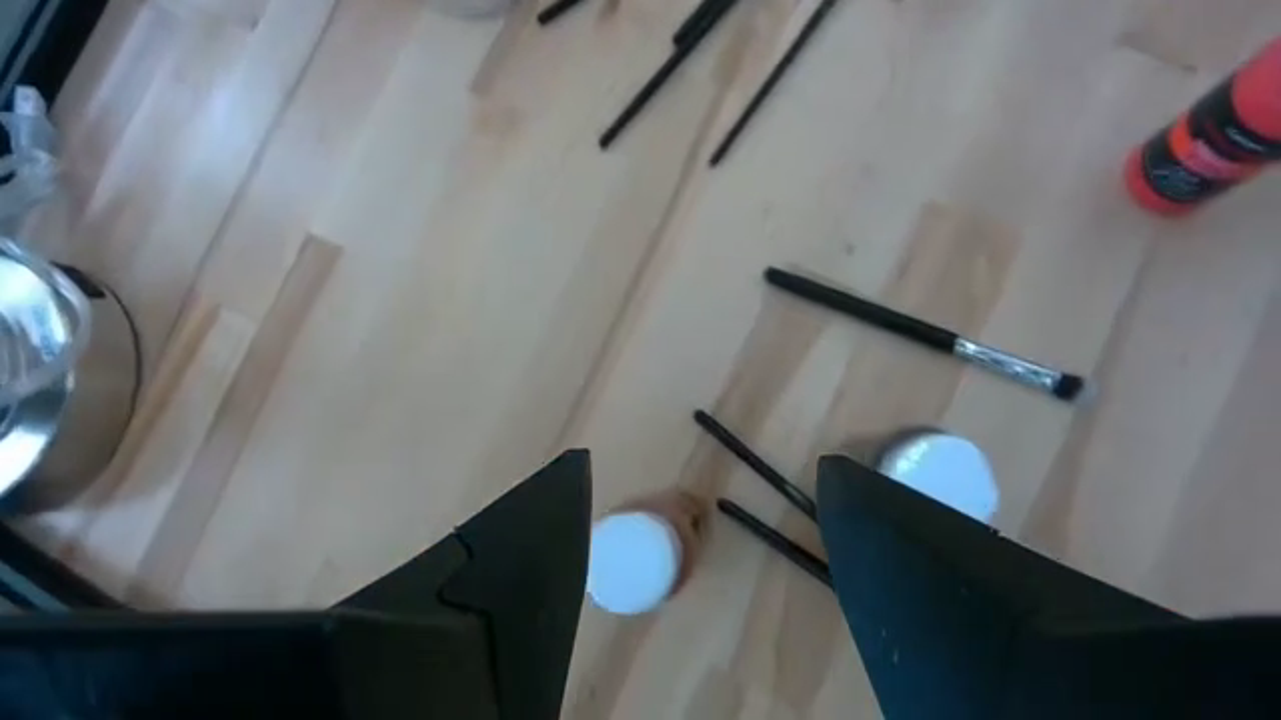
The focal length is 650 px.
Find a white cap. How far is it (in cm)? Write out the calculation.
Location: (633, 563)
Endpoints: (629, 612), (639, 513)
Apparent span = sqrt((639 - 629)^2 + (612 - 513)^2) = 100 px
Real span: about 2.7 cm
Depth = focal length * real span / apparent span = 650 * 2.7 / 100 = 17.6 cm
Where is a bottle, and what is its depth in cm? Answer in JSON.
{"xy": [1215, 147], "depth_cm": 22.0}
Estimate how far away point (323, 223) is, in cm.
31.8
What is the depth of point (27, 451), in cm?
29.1
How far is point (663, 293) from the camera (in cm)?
29.0
